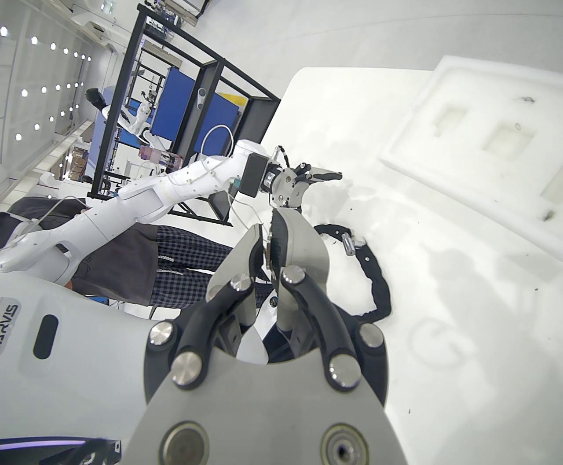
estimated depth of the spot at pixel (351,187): 47.3 centimeters.
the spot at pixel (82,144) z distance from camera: 478.1 centimeters.
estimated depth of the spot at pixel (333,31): 139.3 centimeters.
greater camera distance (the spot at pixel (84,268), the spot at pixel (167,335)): The spot at pixel (84,268).
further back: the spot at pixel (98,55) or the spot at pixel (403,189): The spot at pixel (98,55).
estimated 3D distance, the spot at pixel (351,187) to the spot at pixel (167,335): 46.9 centimeters.
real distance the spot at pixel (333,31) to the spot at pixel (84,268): 196.1 centimeters.
